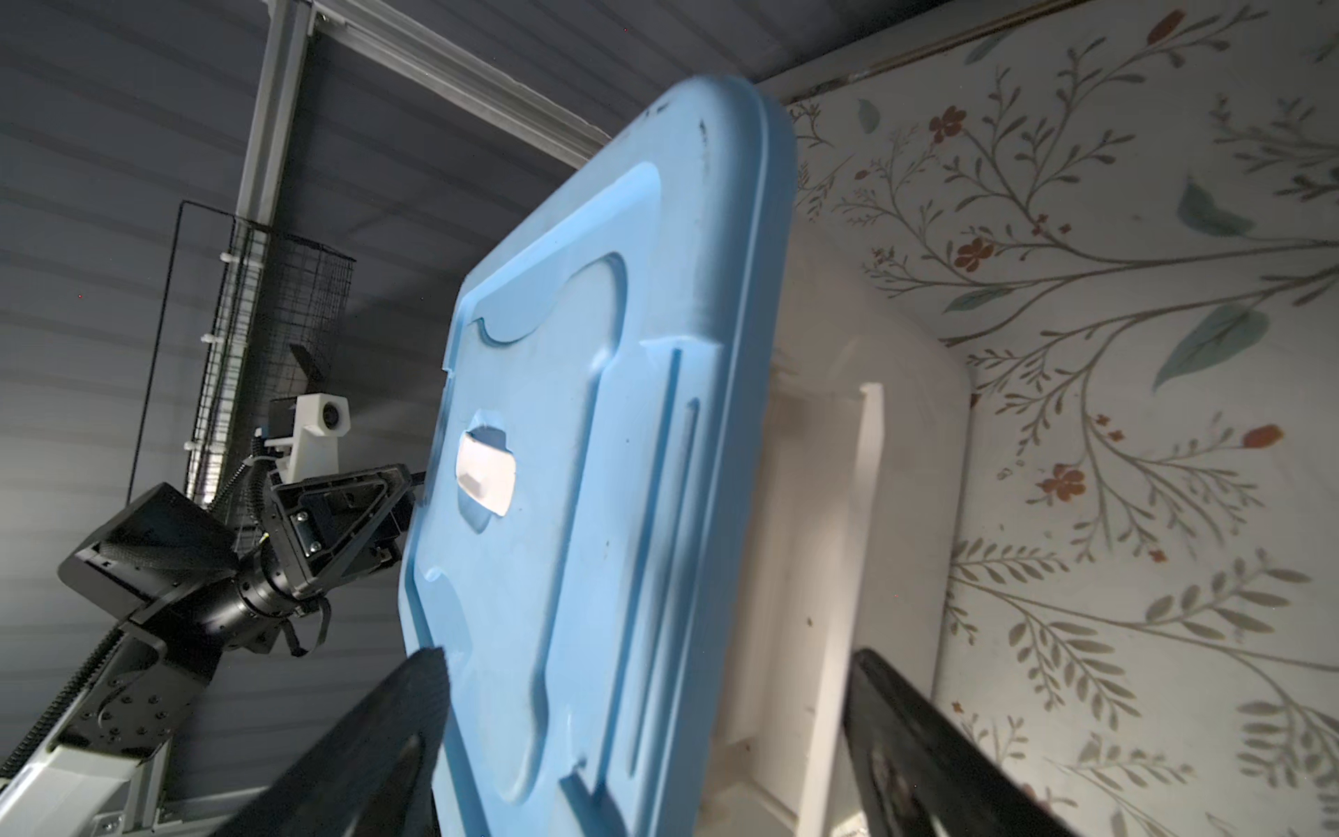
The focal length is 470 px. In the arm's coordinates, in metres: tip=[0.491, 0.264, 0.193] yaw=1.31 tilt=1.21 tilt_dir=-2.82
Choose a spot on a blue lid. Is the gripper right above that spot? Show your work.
Blue lid: at (616, 318)
Spot straight below the gripper: (641, 675)
Error right in the image: about -0.009 m
Error up in the image: about 0.085 m
Image right, in the arm's axes = (cos(yaw), sin(yaw)) = (cos(1.31), sin(1.31)) = (0.258, 0.966)
Image up, in the arm's axes = (-sin(yaw), cos(yaw)) = (-0.966, 0.258)
Move = error right * image right + error up * image up = -0.009 * (0.258, 0.966) + 0.085 * (-0.966, 0.258) = (-0.084, 0.013) m
Goal = tip + move = (0.491, 0.264) + (-0.084, 0.013) = (0.407, 0.277) m
Distance to move = sqrt((-0.084)^2 + 0.013^2) = 0.085 m
Lined up (within 0.02 m)? 0.085 >= 0.02, so no
